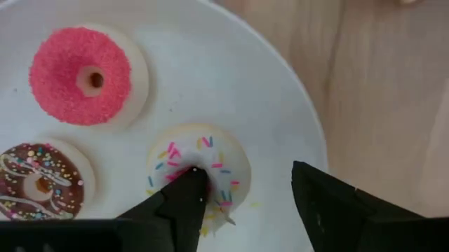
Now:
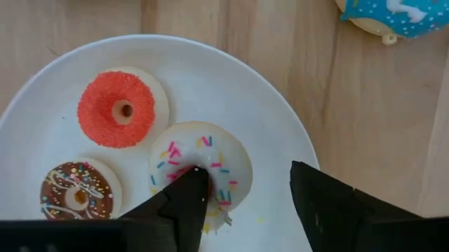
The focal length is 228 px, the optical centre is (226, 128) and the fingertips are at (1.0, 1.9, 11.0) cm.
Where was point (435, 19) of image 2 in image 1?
out of view
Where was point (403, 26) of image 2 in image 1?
out of view
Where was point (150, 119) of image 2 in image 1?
[125, 89]
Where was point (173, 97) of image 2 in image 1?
[154, 64]
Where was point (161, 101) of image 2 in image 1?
[139, 68]
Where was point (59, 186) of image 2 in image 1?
[14, 173]
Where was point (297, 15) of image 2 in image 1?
out of view
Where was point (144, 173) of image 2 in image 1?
[121, 155]
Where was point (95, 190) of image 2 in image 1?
[60, 177]
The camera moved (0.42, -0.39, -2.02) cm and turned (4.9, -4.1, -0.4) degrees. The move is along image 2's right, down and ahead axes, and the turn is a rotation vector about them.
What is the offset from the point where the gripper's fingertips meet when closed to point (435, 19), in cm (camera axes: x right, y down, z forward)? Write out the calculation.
Match in image 1: out of view, so can't triangulate
Depth by eye ≈ 11.1 cm
Right of the camera ≈ 10.3 cm
Down from the camera ≈ -5.4 cm
Offset = (right, down, depth) - fingertips = (10.3, -5.4, 11.1) - (1.0, 1.9, 11.0) = (9.3, -7.3, 0.1) cm
Between the fingers? no
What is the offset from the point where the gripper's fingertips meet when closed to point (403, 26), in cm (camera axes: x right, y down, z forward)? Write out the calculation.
Match in image 1: out of view, so can't triangulate
Depth by eye ≈ 11.6 cm
Right of the camera ≈ 9.2 cm
Down from the camera ≈ -5.3 cm
Offset = (right, down, depth) - fingertips = (9.2, -5.3, 11.6) - (1.0, 1.9, 11.0) = (8.2, -7.2, 0.6) cm
Between the fingers? no
